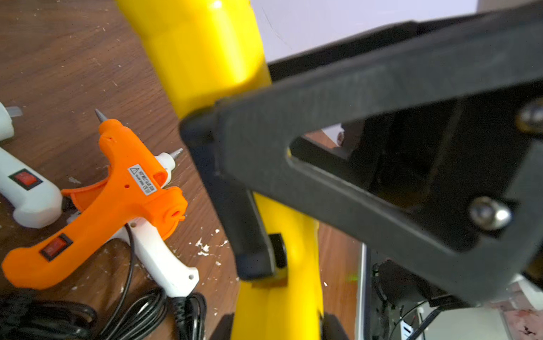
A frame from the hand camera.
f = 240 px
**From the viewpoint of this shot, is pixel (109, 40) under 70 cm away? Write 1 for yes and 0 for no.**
1

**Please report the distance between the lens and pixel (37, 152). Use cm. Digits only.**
19.7

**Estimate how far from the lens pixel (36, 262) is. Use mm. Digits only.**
139

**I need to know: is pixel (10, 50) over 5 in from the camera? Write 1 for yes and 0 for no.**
1

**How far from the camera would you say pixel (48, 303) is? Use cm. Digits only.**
14.8

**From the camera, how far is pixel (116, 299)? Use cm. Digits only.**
18.1

